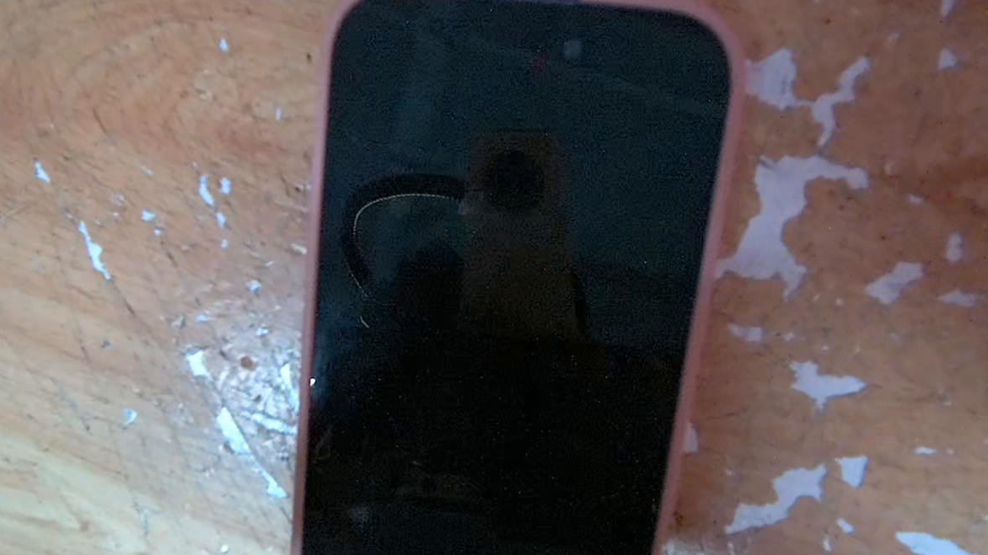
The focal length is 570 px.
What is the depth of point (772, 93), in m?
0.107
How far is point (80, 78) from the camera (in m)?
0.119
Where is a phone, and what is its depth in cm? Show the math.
Pixel: (523, 166)
Opposite edges: (303, 362), (688, 399)
Size in the image = √((688 - 303)² + (399 - 362)²) = 387 px
Actual size ≈ 7.6 cm
Depth = focal length · actual size / size in the image = 570 · 7.6 / 387 = 11.2 cm
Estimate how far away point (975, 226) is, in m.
0.108
